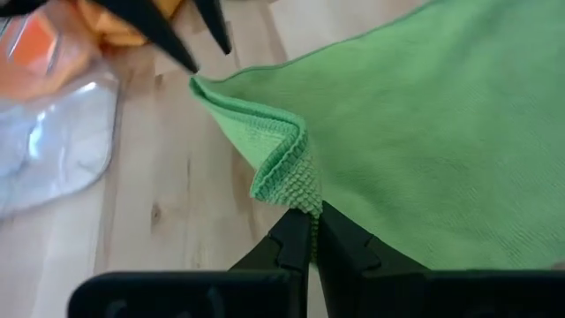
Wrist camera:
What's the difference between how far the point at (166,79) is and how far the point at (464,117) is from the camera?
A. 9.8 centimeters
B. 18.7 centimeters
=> A
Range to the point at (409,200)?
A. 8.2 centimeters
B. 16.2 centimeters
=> B
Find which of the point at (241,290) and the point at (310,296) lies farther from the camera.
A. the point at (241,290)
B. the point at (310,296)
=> B
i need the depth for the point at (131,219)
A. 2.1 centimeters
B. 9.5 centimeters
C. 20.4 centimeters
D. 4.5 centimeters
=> C
